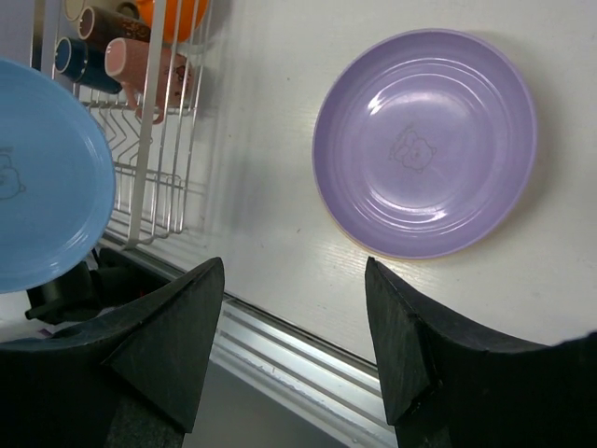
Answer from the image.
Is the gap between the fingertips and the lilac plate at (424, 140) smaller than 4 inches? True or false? False.
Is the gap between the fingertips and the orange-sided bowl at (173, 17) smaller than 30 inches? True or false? True.
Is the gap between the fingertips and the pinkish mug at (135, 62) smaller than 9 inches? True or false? False.
